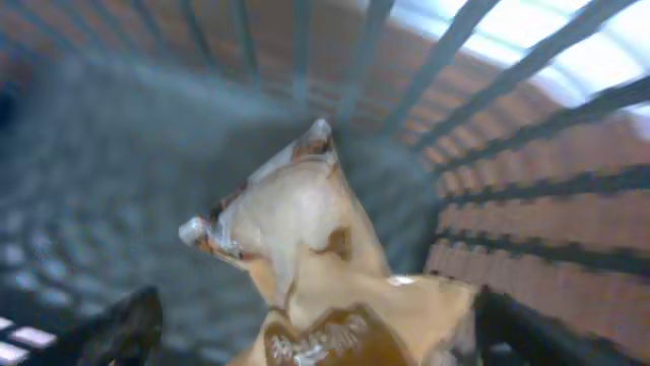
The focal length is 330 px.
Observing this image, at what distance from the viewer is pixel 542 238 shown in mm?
166

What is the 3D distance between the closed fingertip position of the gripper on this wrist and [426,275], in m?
0.20

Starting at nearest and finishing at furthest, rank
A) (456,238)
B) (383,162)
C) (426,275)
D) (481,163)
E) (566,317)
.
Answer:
1. (566,317)
2. (481,163)
3. (456,238)
4. (426,275)
5. (383,162)

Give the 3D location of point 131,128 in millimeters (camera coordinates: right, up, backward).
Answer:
(-167, 47, -288)

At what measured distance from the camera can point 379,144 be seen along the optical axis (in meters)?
0.29

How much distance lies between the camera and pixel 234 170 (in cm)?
28.9

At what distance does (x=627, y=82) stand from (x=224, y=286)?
28.2 cm

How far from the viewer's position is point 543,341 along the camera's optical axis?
2.52 inches

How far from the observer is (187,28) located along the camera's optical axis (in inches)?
8.55

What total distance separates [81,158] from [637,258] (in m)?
0.37

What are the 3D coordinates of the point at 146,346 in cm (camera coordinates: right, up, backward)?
(-3.9, -3.7, -7.3)

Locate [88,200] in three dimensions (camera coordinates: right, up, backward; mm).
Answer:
(-201, -16, -281)

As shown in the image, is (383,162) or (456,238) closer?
(456,238)

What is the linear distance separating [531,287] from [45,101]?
38.4 centimetres

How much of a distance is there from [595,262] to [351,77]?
0.513 feet

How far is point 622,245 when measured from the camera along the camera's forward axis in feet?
0.42

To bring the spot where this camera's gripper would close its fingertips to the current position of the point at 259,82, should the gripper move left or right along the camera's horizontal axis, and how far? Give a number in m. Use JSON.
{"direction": "left", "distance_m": 0.049}

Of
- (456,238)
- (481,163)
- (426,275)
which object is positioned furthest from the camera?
(426,275)

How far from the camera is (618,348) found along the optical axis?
11.9 centimetres

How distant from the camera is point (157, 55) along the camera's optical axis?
269 mm

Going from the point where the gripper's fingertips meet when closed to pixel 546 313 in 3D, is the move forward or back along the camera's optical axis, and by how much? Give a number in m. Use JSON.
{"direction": "forward", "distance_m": 0.056}

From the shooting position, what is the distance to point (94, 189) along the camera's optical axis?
0.28m

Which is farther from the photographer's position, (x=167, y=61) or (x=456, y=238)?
(x=167, y=61)

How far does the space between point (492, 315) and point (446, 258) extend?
0.18 metres

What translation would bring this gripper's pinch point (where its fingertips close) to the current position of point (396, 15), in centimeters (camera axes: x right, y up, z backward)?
(3.4, 11.0, -5.4)

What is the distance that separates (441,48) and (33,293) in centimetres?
35.5

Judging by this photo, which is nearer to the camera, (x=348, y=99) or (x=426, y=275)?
(x=348, y=99)
